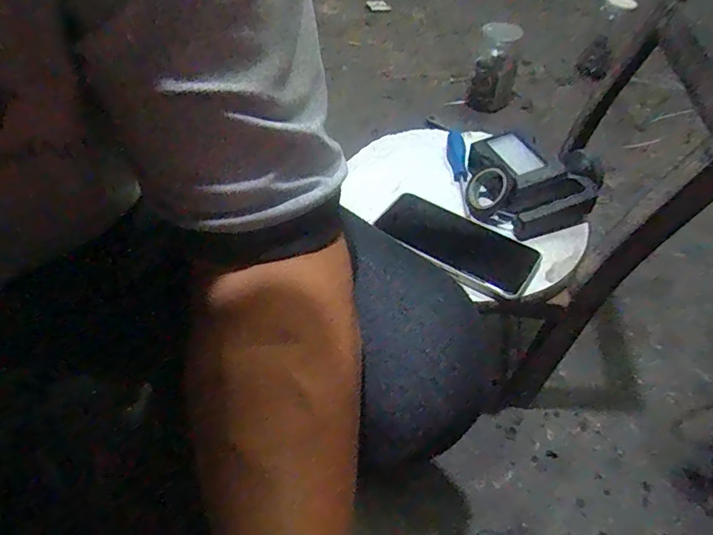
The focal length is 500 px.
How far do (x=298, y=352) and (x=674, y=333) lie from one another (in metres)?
0.705

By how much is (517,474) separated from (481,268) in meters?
0.268

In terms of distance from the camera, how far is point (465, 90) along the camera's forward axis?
1162mm

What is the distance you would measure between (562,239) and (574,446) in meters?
0.272

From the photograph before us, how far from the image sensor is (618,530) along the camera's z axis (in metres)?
0.559

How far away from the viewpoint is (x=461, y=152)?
1.982 ft

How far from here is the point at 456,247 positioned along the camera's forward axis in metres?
0.534

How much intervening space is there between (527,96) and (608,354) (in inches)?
26.11

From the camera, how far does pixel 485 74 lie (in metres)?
1.060

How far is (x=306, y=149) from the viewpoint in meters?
0.206

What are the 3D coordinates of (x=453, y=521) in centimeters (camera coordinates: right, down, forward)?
(11.0, 29.0, 56.6)

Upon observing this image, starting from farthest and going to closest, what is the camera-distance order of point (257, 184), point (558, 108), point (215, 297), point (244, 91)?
point (558, 108), point (215, 297), point (257, 184), point (244, 91)

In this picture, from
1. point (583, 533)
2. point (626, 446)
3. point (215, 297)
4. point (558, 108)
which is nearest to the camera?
point (215, 297)

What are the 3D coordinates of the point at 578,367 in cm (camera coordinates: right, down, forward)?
(30.6, 13.8, 68.5)

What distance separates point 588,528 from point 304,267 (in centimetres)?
53.2

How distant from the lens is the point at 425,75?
1158 mm

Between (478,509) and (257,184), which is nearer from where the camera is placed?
(257,184)

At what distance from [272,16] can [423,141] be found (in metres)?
0.470

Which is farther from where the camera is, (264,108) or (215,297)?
(215,297)

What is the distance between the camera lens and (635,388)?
0.668m

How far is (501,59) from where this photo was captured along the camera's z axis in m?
0.981

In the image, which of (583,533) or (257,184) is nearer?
(257,184)

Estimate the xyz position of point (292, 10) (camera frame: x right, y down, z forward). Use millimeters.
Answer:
(-24, -96, 184)
